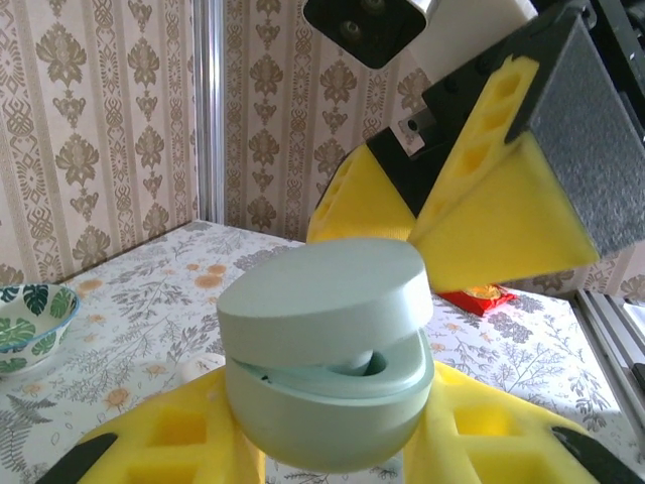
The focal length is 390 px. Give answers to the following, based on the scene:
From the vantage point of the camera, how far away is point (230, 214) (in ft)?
2.839

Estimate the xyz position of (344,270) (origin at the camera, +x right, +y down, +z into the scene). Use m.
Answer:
(0.003, 0.005, 0.075)

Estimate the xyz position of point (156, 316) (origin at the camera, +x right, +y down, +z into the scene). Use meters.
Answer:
(-0.214, 0.093, 0.495)

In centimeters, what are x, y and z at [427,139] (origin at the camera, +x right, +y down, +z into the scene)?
(4.9, -4.9, 18.8)

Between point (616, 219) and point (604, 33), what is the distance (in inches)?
2.12

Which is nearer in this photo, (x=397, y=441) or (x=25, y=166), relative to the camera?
(x=397, y=441)

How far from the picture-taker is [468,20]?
14.4 cm

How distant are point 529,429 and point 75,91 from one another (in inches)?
25.23

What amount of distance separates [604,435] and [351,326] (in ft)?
1.489

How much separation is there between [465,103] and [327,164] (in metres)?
0.612

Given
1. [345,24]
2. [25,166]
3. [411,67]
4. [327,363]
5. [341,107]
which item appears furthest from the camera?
[341,107]

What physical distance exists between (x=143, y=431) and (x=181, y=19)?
30.85 inches

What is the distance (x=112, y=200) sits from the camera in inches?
24.52

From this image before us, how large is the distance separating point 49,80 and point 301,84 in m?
0.388

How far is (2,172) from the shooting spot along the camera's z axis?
0.461 meters

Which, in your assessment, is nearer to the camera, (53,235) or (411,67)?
(53,235)

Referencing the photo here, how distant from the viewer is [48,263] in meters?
0.539

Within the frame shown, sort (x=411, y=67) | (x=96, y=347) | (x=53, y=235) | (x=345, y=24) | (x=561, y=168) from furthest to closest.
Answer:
1. (x=411, y=67)
2. (x=53, y=235)
3. (x=96, y=347)
4. (x=345, y=24)
5. (x=561, y=168)

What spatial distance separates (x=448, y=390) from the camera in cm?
7.2

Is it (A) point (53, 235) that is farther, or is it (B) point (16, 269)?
(A) point (53, 235)

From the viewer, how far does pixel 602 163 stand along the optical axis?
8.9cm

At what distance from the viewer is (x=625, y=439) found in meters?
0.378

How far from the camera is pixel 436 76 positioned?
165 millimetres
